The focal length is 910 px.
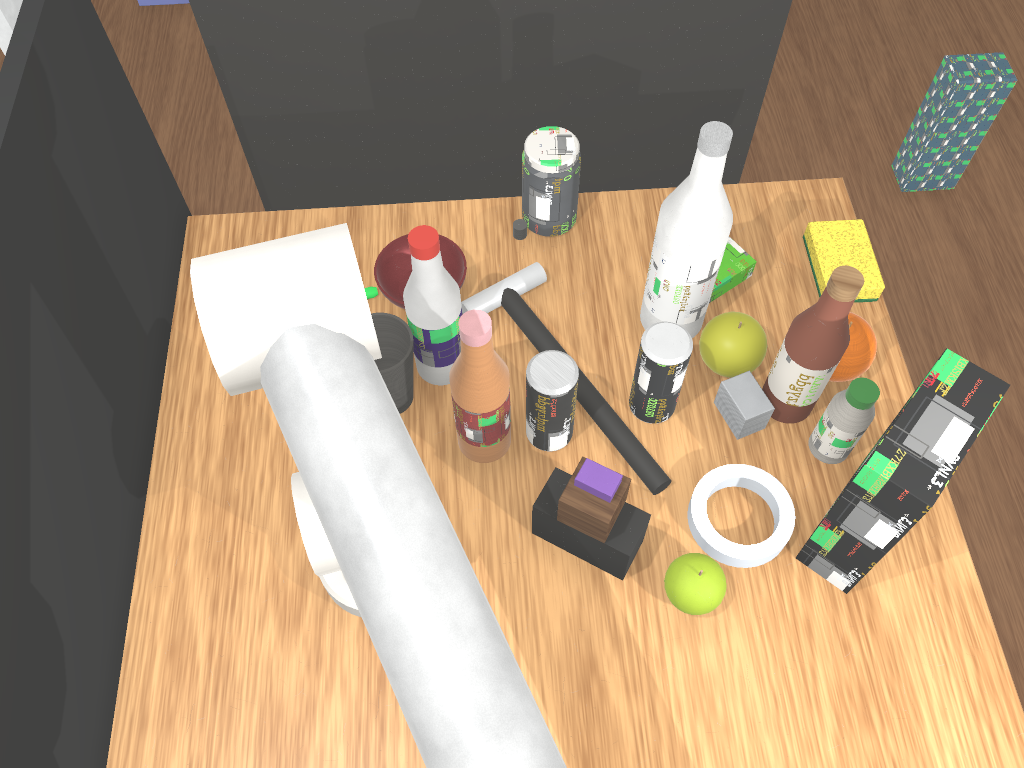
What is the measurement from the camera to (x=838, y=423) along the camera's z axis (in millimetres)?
939

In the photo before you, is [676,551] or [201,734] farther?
[676,551]

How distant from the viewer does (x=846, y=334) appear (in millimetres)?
905

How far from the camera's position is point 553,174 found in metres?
1.075

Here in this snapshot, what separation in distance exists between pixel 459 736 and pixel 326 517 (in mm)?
151

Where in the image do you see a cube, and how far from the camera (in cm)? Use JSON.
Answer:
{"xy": [590, 508], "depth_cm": 84.8}

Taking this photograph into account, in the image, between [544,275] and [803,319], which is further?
[544,275]

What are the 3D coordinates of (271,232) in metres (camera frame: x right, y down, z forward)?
(-0.312, -0.197, 1.182)

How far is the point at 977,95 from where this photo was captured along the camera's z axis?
2168mm

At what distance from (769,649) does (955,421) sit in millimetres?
291

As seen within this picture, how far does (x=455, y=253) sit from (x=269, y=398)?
0.563 metres

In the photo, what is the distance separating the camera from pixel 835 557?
89.4 cm

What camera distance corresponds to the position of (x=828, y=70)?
8.854 ft

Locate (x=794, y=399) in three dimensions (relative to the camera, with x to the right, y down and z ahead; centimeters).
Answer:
(30.6, 1.7, 98.7)

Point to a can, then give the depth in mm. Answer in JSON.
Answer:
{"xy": [660, 371], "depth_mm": 933}

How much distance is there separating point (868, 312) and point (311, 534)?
2.364 ft

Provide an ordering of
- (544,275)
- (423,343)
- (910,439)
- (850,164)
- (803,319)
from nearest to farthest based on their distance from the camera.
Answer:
(910,439), (803,319), (423,343), (544,275), (850,164)

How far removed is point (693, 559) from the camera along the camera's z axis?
0.898 metres

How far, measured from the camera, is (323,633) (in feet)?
3.008
